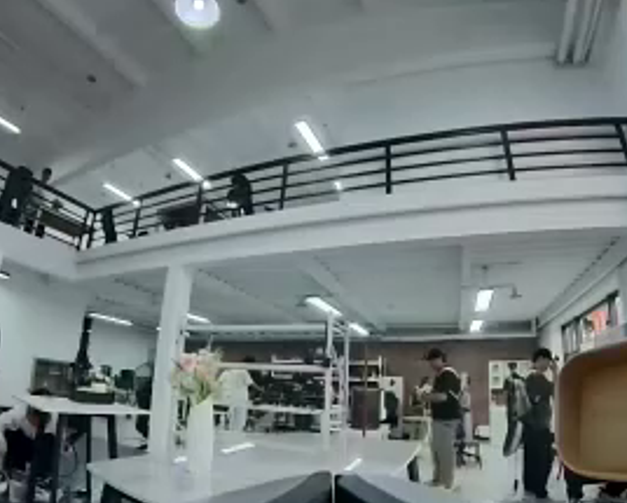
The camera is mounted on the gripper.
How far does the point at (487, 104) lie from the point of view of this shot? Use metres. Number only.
4.12
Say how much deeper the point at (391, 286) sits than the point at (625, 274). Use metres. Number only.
1.85
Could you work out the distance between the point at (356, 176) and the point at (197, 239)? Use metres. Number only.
1.95
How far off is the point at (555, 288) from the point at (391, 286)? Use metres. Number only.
2.80
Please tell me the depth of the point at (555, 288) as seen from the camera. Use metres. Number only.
5.07
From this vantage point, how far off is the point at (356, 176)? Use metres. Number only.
3.87
